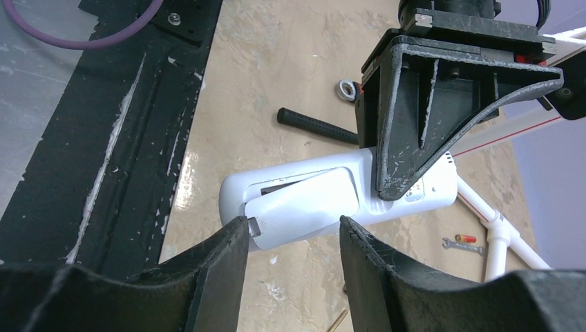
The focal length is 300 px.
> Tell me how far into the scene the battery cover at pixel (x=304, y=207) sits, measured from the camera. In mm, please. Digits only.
154
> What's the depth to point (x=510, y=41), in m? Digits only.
0.164
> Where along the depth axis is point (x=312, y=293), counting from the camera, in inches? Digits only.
12.6
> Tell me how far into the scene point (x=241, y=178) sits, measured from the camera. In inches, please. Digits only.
6.2
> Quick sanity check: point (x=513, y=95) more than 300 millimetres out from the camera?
No.
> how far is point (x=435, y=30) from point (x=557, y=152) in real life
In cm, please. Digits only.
69.8
